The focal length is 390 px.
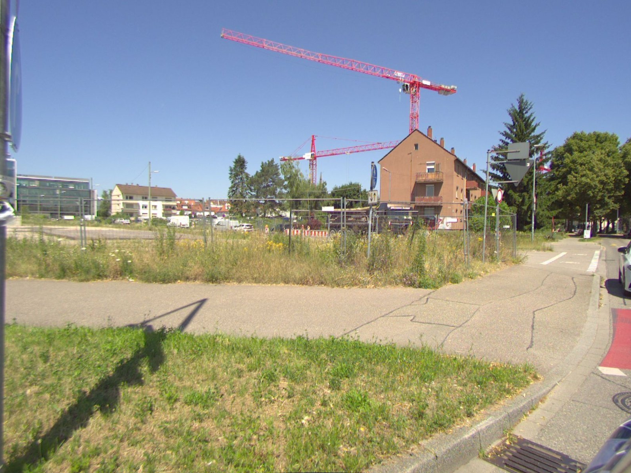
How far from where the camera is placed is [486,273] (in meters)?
10.9

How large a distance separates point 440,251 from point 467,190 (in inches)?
1836

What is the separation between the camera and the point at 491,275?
422 inches

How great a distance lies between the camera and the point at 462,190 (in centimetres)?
5075

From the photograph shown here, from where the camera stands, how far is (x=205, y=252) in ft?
31.6

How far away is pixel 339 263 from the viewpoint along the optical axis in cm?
983

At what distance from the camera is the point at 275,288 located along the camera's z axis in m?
8.31

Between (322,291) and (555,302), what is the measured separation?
15.2 ft

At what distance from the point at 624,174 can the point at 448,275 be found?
6262 cm

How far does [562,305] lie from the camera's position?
741cm

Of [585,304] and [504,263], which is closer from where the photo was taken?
[585,304]

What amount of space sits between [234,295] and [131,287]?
2.42 metres

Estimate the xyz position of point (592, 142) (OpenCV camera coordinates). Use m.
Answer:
(46.97, -15.39, 65.89)

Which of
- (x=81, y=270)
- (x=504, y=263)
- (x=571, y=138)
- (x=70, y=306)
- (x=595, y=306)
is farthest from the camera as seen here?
(x=571, y=138)

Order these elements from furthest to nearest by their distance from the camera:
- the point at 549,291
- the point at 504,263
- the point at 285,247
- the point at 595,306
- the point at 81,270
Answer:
the point at 504,263 → the point at 285,247 → the point at 81,270 → the point at 549,291 → the point at 595,306

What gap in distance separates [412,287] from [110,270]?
708 centimetres

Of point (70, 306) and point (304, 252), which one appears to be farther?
point (304, 252)

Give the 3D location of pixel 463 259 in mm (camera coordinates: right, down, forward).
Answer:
(4074, 613, 10763)

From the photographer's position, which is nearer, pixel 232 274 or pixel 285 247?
pixel 232 274

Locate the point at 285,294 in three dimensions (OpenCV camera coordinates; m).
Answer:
(-0.58, 1.09, 7.71)

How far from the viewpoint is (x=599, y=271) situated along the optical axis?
1315 centimetres

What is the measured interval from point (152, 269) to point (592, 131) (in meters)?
80.7

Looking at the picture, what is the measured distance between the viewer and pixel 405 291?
8186mm
